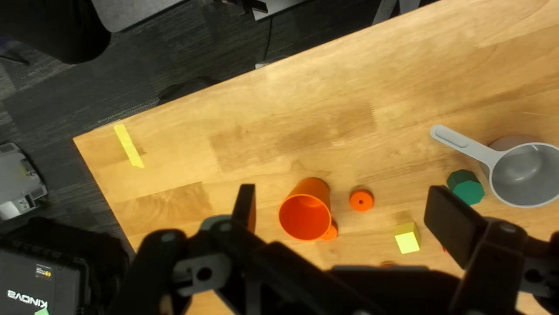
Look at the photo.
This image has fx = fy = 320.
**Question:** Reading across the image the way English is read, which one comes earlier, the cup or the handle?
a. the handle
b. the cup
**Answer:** b.

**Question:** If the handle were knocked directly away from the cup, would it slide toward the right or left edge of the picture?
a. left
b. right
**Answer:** b.

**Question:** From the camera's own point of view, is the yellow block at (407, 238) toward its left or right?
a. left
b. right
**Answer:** b.

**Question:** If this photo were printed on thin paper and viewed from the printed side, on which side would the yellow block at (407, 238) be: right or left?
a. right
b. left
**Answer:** a.

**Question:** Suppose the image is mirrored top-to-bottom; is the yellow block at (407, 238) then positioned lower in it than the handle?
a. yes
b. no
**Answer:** b.

